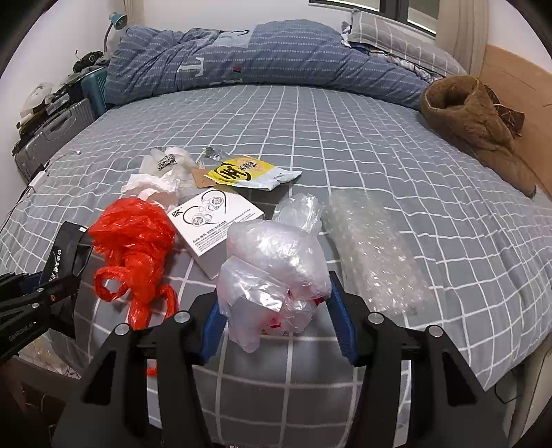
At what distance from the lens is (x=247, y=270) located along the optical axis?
0.086 metres

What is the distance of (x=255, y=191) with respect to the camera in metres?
0.260

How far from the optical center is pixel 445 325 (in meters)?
0.143

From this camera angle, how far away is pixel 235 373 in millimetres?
124

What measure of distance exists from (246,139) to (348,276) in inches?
11.78

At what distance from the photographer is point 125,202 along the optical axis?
0.548ft

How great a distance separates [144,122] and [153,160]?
1.331 ft

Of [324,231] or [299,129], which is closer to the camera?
[324,231]

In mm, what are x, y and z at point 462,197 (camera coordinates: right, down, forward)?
(325, -50, 277)

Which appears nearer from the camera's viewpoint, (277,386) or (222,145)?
(277,386)

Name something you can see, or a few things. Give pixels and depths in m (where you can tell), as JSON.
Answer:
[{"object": "red bag", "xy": [134, 241], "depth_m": 0.154}, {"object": "bed", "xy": [345, 138], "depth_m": 0.384}, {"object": "clear bag", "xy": [276, 268]}]

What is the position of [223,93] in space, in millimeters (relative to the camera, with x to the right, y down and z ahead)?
(-205, -474, 637)

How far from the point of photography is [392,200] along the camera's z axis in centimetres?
25.7

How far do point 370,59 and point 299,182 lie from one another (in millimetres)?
754

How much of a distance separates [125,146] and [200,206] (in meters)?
0.368

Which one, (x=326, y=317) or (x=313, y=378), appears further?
(x=326, y=317)

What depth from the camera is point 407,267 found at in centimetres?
15.5

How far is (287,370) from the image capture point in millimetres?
125
